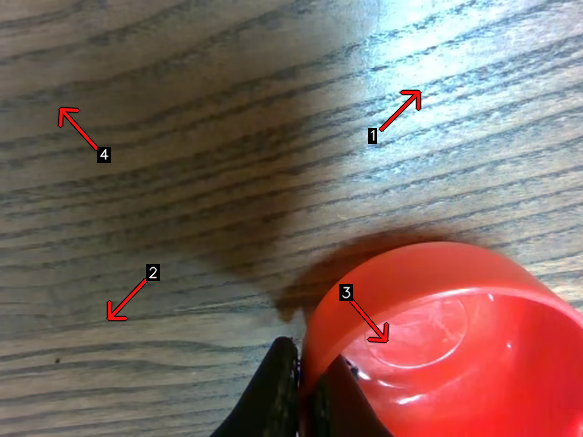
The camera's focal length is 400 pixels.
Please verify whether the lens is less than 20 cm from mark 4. yes
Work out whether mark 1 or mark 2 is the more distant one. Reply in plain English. Mark 2 is further.
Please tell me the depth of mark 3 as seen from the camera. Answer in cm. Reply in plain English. The depth is 10.2 cm.
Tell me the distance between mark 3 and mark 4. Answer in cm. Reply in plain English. The distance is about 9.5 cm.
